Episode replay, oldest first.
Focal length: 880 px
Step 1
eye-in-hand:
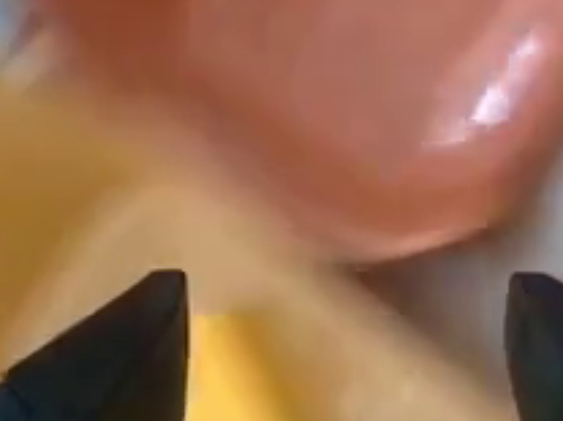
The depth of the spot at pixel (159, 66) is 10.4 inches.
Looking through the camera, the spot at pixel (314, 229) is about 7.4 inches away.
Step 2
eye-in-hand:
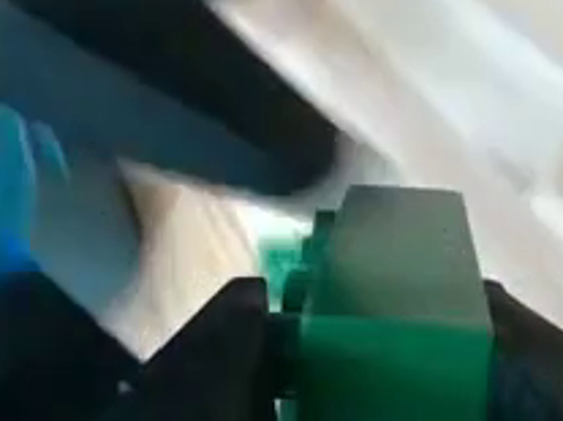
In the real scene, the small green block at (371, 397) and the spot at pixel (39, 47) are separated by 1.9 inches, point to point.
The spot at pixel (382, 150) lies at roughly 15.1 inches from the camera.
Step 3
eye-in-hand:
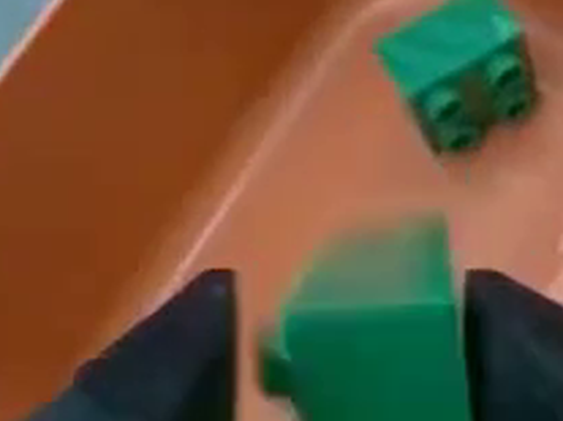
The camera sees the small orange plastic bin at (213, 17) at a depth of 9.0 inches.
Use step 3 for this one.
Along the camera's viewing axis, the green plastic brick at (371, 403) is 3.7 inches out.
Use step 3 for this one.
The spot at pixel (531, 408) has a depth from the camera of 3.3 inches.
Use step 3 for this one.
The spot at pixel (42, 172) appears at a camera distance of 8.3 inches.
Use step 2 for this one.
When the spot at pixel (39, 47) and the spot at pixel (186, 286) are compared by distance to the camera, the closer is the spot at pixel (39, 47).
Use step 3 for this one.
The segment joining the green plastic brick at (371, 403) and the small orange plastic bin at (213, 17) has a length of 6.1 inches.
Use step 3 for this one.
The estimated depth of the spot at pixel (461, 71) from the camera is 8.1 inches.
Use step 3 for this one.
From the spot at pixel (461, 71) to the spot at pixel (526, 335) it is 5.1 inches.
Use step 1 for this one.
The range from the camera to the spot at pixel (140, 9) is 10.5 inches.
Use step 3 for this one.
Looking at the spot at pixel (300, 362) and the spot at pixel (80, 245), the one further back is the spot at pixel (80, 245).
